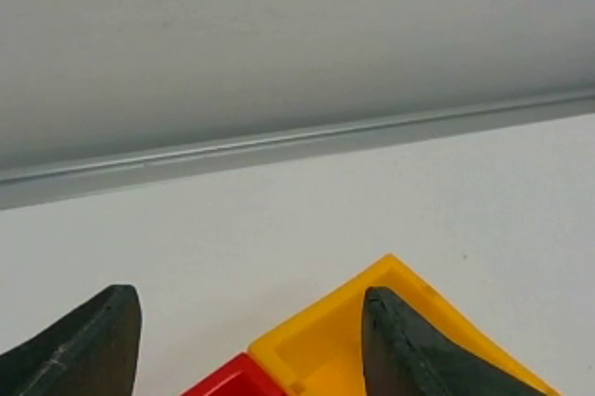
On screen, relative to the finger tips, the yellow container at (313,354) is lower.
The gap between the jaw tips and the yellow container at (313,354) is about 0.284 m.
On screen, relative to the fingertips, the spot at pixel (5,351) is lower.
